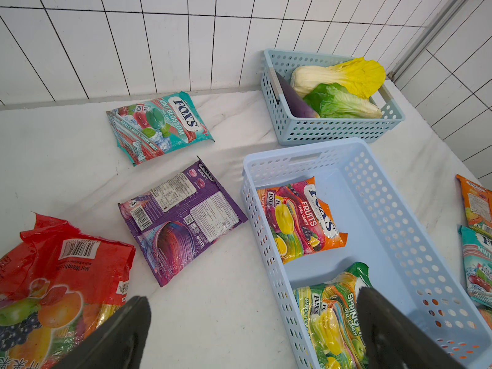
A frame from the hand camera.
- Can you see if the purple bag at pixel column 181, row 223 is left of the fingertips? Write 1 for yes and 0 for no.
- 1
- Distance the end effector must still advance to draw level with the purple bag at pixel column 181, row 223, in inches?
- 7.5 in
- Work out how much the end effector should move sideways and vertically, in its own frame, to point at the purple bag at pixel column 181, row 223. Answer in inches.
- Left by 3.5 in; down by 3.9 in
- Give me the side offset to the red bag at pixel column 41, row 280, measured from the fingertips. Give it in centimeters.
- Left by 22.3 cm
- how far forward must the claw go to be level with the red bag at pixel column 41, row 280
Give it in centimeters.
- 9.9 cm
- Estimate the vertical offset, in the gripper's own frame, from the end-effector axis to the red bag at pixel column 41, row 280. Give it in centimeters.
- Down by 10.5 cm
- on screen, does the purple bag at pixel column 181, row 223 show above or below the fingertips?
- Above
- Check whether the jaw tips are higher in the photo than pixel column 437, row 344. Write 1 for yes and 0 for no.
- 1
